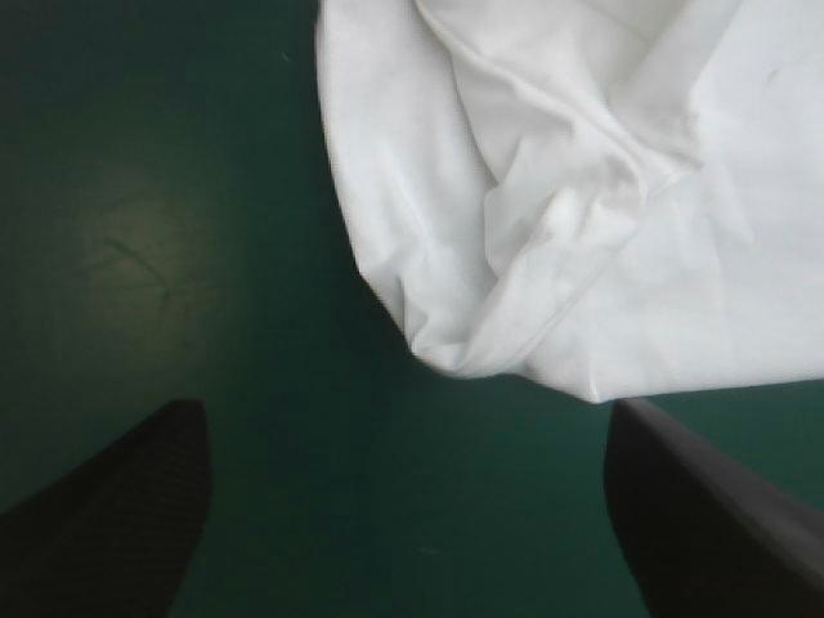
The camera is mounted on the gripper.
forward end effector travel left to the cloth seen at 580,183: 10.3 centimeters
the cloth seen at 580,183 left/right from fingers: right 5.6 centimeters
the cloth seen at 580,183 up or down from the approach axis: up
